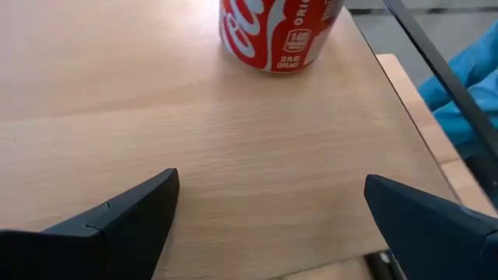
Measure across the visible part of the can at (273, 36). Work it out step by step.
Actual size ≈ 5.9 cm
Edge pixels: (219, 36), (327, 36)
Size in the image = 327 - 219 = 108 px
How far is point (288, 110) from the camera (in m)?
0.137
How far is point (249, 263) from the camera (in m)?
0.100
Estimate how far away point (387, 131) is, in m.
0.142
